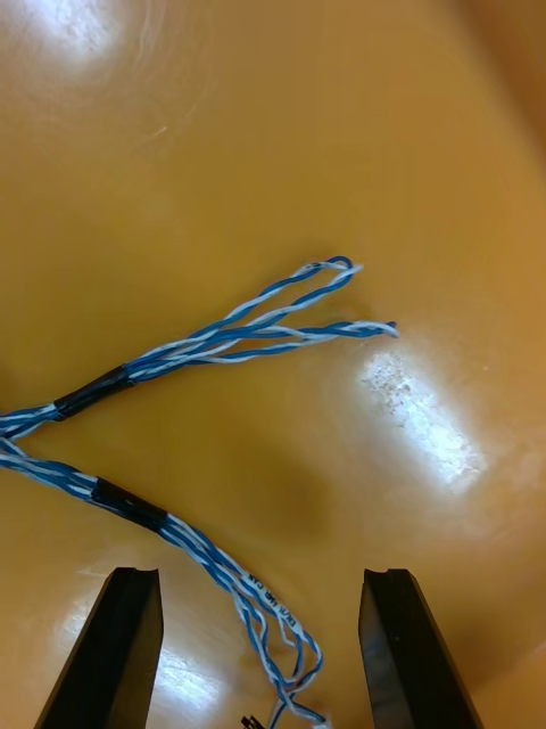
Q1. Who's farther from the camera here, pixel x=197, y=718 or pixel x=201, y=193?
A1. pixel x=197, y=718

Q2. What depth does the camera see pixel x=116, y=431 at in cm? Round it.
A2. 11 centimetres

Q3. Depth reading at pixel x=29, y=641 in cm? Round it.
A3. 12 centimetres

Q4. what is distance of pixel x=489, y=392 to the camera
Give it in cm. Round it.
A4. 12 centimetres

